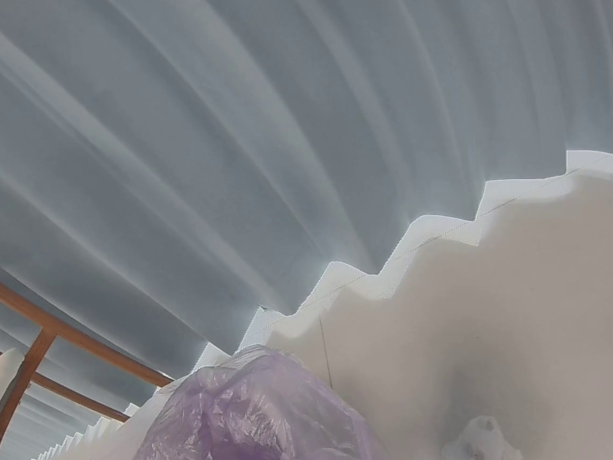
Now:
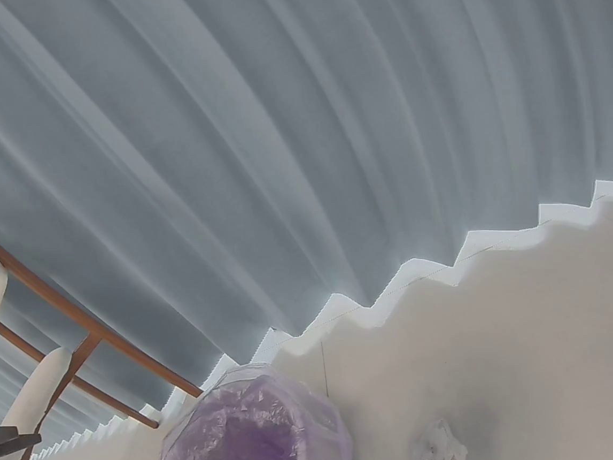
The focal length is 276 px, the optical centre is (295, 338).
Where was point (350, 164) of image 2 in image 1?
[343, 99]
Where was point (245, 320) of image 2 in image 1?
[228, 300]
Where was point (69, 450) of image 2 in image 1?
[63, 453]
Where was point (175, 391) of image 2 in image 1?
[160, 386]
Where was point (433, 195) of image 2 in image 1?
[449, 132]
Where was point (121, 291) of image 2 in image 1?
[84, 278]
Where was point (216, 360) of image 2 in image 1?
[201, 349]
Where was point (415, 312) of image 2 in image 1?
[431, 279]
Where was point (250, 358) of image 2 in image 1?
[238, 345]
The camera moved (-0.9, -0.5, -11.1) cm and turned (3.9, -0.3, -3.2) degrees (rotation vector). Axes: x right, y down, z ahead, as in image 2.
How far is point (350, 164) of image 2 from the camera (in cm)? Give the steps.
Match in image 1: (343, 99)
Lens distortion: too large to triangulate
Depth ≈ 47.8 cm
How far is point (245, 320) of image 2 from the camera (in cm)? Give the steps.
Match in image 1: (228, 300)
Lens distortion: small
Without the rotation = (228, 300) rotated by (-3.9, 0.3, 3.2) degrees = (232, 315)
Parallax in x = 232 − 245 = -13 px
Pixels from centre = 232 − 295 = -63 px
Depth = (focal length × move right − pixels from centre × move ahead) / parallax = (276 × (-0.9) − (-63) × (-11.1)) / (-13) = (-248.4 − 699.3) / (-13) = -947.7 / (-13) = 72.9 cm
